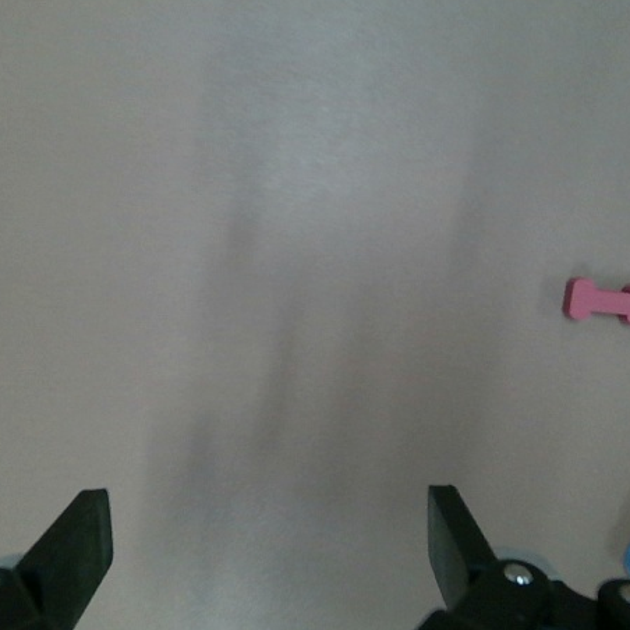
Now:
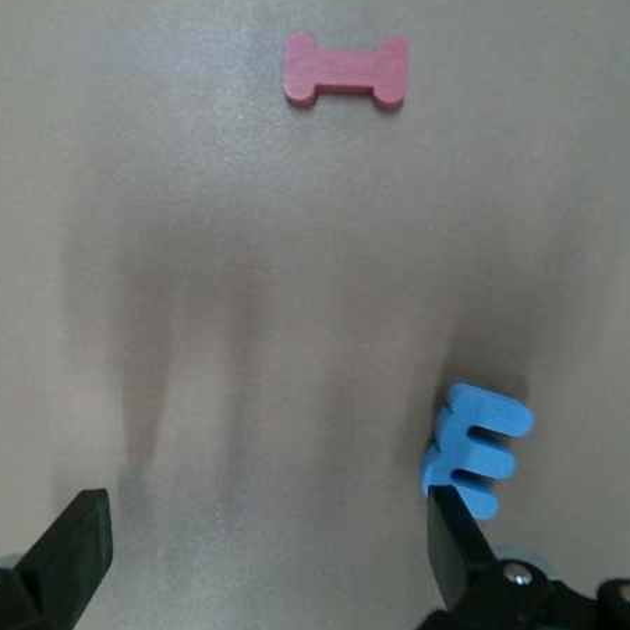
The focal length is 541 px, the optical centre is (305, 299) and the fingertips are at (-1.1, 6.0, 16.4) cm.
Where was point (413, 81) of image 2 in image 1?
out of view
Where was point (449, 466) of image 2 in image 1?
out of view
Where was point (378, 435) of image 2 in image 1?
[596, 530]
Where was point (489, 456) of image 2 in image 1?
out of view
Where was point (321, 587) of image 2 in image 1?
out of view
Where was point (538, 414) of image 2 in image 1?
out of view
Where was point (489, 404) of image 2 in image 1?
out of view
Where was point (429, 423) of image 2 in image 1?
out of view
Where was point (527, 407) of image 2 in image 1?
out of view
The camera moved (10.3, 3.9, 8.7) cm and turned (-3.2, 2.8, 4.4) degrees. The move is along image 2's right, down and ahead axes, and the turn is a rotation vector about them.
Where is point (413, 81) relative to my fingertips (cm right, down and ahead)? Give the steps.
Same point in image 1: out of view, so can't triangulate
Depth: about 14.4 cm
Right of the camera = (x - centre x) * depth / focal length = (413 - 305) * 14.4 / 541 = 2.9 cm
Down from the camera = (y - centre y) * depth / focal length = (81 - 299) * 14.4 / 541 = -5.8 cm
Offset = (right, down, depth) - fingertips = (2.9, -5.8, 14.4) - (-1.1, 6.0, 16.4) = (4.0, -11.8, -2.0) cm
Between the fingers? no
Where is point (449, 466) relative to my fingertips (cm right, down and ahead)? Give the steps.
Same point in image 1: out of view, so can't triangulate
Depth: about 15.5 cm
Right of the camera = (x - centre x) * depth / focal length = (449 - 305) * 15.5 / 541 = 4.1 cm
Down from the camera = (y - centre y) * depth / focal length = (466 - 299) * 15.5 / 541 = 4.8 cm
Offset = (right, down, depth) - fingertips = (4.1, 4.8, 15.5) - (-1.1, 6.0, 16.4) = (5.2, -1.2, -0.9) cm
Between the fingers? no
